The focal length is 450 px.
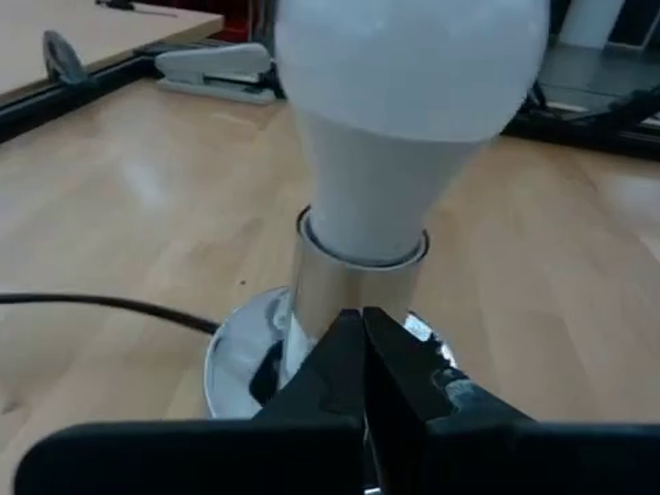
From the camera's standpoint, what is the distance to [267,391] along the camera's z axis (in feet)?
0.544

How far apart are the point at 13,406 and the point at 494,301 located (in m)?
0.224

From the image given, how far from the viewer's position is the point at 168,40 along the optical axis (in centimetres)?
68.3

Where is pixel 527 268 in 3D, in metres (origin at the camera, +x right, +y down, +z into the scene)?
(0.121, 0.013, 0.275)

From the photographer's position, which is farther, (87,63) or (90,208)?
(87,63)

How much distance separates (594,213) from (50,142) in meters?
0.425

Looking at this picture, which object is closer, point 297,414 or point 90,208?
point 297,414

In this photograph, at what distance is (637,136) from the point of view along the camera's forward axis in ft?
1.554

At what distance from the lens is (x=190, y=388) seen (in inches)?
6.80

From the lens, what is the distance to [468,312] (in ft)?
0.764

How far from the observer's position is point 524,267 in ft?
0.901

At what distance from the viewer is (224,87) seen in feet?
1.530

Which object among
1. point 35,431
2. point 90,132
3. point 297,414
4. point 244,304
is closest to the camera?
point 297,414

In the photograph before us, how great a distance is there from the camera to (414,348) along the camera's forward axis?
8.2 cm

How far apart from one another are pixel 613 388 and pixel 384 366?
0.178 m

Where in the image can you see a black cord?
(43, 299)

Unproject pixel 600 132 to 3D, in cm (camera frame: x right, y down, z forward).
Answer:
(28.3, -12.0, 46.9)

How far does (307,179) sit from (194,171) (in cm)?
8.3
